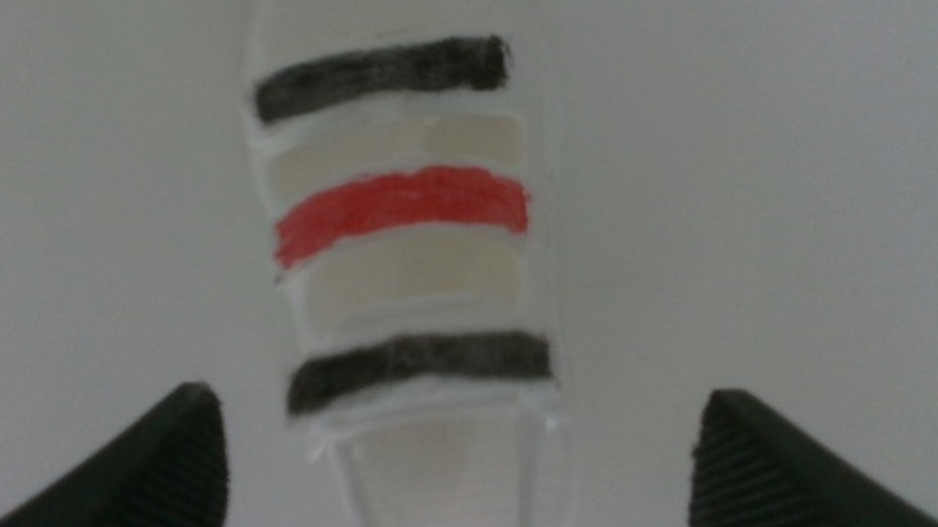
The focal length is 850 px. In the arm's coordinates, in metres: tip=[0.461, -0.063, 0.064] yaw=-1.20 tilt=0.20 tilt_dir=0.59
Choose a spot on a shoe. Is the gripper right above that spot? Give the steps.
Shoe: at (404, 242)
Spot straight below the gripper: (452, 366)
Gap right in the picture ≈ -0.009 m
Gap up in the picture ≈ 0.024 m
Picture right, in the arm's axes = (cos(yaw), sin(yaw)) = (cos(-1.20), sin(-1.20)) = (0.362, -0.932)
Picture up, in the arm's axes = (-sin(yaw), cos(yaw)) = (0.932, 0.362)
Move = gap right · picture right + gap up · picture up = -0.009 · (0.362, -0.932) + 0.024 · (0.932, 0.362) = (0.019, 0.017) m
New position = tip + move = (0.461, -0.063) + (0.019, 0.017) = (0.480, -0.046) m
Distance to move = √(0.019² + 0.017²) = 0.025 m
Lined up (within 0.02 m)? 0.025 ≥ 0.02, so no
